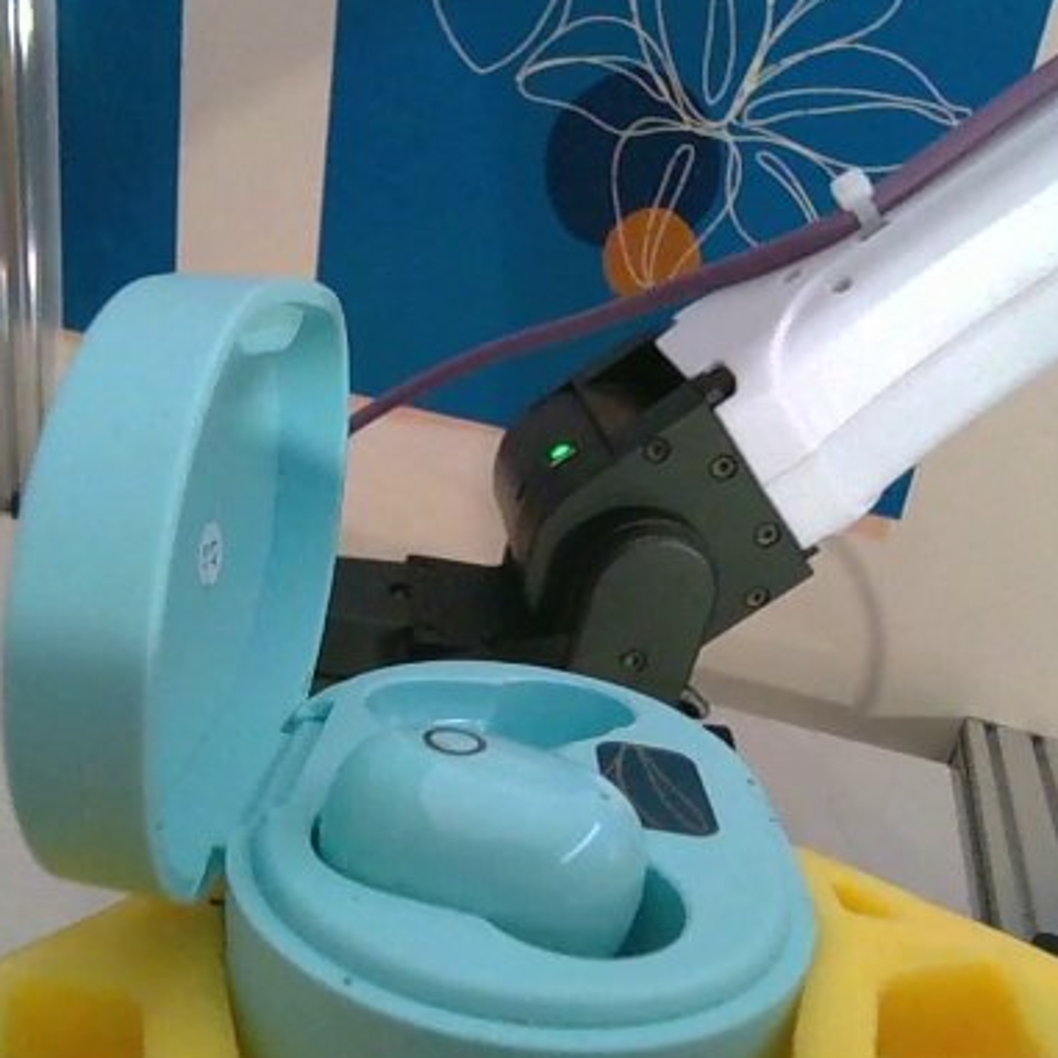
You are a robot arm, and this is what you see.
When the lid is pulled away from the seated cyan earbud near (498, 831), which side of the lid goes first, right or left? left
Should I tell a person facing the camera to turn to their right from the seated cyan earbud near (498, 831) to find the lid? yes
